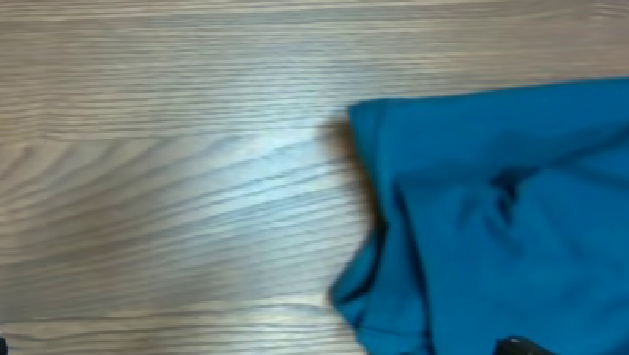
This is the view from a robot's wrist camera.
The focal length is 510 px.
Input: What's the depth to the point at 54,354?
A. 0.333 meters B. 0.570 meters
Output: A. 0.333 meters
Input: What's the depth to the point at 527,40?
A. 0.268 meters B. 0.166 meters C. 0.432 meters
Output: C. 0.432 meters
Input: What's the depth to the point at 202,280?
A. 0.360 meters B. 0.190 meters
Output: A. 0.360 meters
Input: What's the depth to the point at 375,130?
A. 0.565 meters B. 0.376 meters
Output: B. 0.376 meters
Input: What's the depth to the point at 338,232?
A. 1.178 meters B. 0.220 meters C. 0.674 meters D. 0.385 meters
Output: D. 0.385 meters
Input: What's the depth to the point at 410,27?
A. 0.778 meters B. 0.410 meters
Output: B. 0.410 meters
